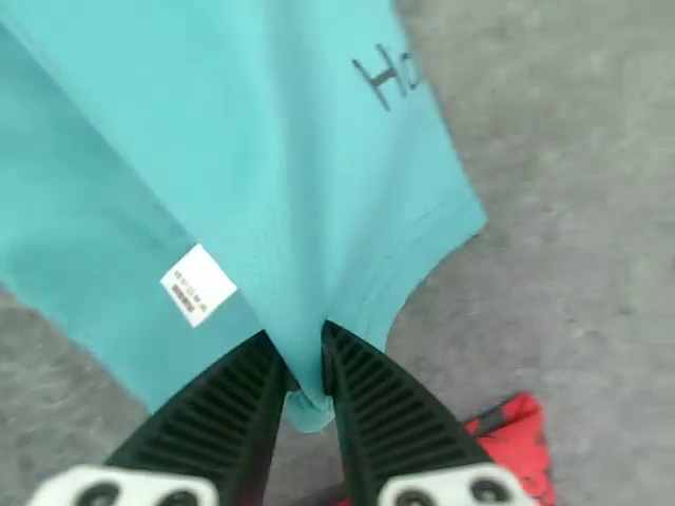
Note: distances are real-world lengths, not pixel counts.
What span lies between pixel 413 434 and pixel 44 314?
149 mm

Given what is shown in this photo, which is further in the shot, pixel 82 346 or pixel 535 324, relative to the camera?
pixel 535 324

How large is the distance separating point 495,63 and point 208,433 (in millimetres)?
180

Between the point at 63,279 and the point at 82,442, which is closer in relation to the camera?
the point at 63,279

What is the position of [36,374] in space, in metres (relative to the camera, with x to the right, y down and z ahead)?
(-0.120, 0.047, 0.183)

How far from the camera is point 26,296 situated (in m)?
0.167

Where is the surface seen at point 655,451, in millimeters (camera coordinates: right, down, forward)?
(200, 129, 307)

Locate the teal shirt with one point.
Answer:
[243, 157]

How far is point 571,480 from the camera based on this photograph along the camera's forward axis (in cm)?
29.2

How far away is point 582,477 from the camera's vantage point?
294 mm

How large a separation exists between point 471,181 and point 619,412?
183 millimetres

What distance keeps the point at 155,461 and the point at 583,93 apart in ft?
0.726

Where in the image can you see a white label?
(197, 284)

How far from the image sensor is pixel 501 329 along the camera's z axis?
0.241 meters

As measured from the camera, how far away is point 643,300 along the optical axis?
10.40 inches

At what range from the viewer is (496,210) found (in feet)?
0.721

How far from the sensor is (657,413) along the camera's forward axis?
297 mm

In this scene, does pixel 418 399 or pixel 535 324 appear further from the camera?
pixel 535 324

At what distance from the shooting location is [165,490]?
0.071 meters
